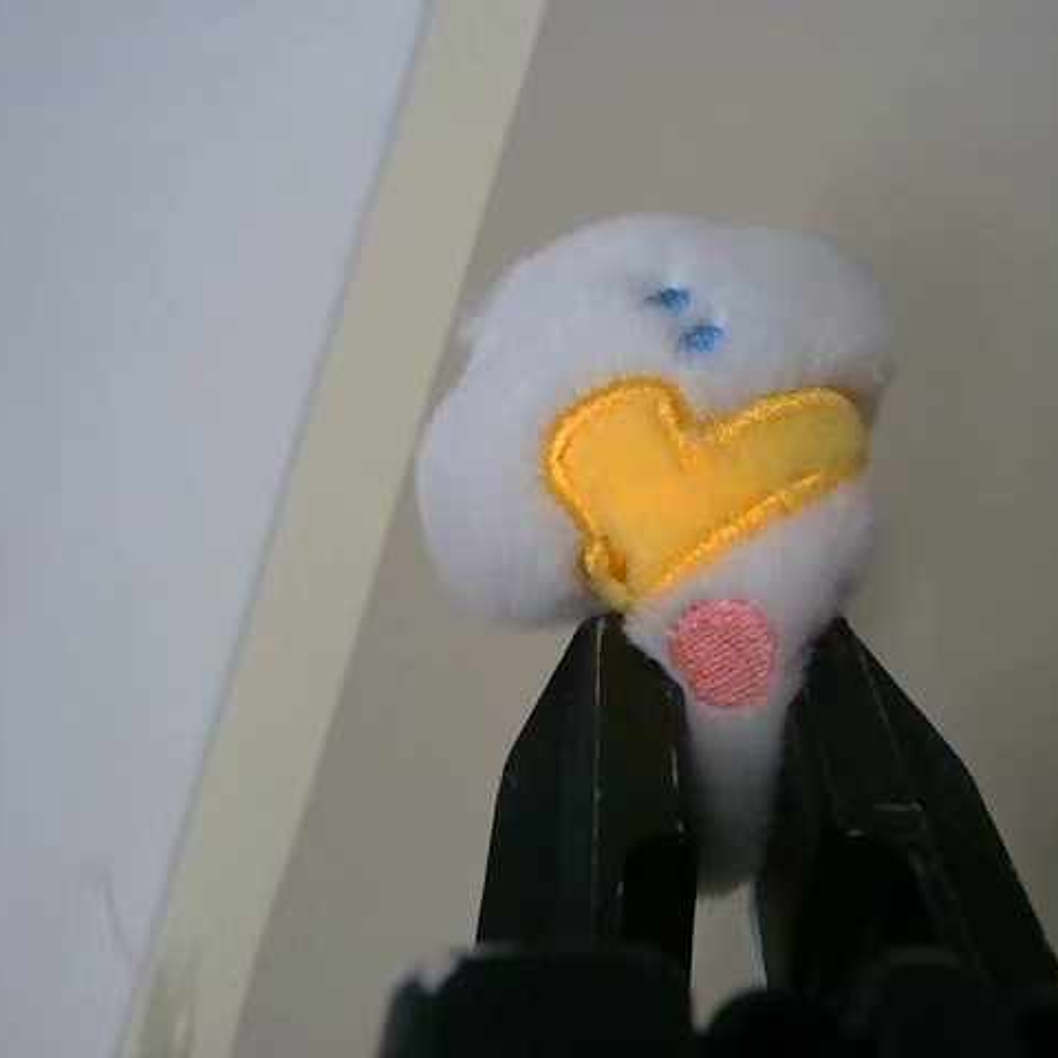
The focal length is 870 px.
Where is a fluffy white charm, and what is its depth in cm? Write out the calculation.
Location: (662, 419)
Opposite edges: (422, 447), (849, 594)
Apparent size = √((849 - 422)² + (594 - 447)²) = 452 px
Real size ≈ 4.2 cm
Distance = focal length × real size / apparent size = 870 × 4.2 / 452 = 8.1 cm
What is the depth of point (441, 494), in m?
0.08
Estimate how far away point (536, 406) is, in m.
0.08
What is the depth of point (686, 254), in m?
0.08
